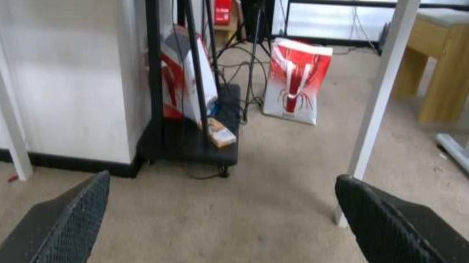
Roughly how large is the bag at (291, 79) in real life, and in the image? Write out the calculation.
True size ≈ 25.9 cm
Edges: (268, 75), (320, 86)
Size in pixels = √((320 - 268)² + (86 - 75)²) = 53 px
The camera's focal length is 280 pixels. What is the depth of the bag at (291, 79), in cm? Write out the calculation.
Depth = focal length × true size / size in pixels = 280 × 25.9 / 53 = 136.8 cm
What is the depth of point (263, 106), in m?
1.546
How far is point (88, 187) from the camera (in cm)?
9.7
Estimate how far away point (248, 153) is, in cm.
125.8
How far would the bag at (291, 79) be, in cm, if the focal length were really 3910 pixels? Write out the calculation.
Depth = focal length × true size / size in pixels = 3910 × 25.9 / 53 = 1910.7 cm
